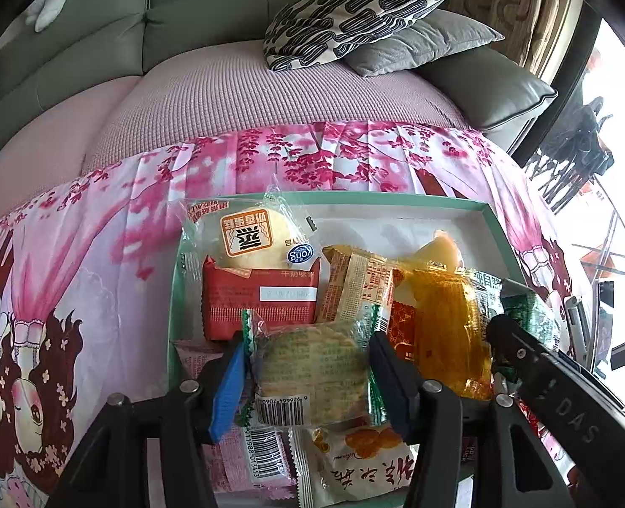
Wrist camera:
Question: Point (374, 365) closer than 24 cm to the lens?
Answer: Yes.

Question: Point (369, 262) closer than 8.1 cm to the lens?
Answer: No.

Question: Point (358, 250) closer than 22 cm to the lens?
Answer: Yes.

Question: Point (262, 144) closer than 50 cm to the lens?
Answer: Yes.

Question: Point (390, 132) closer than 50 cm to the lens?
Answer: Yes.

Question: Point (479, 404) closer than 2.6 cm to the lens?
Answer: No.

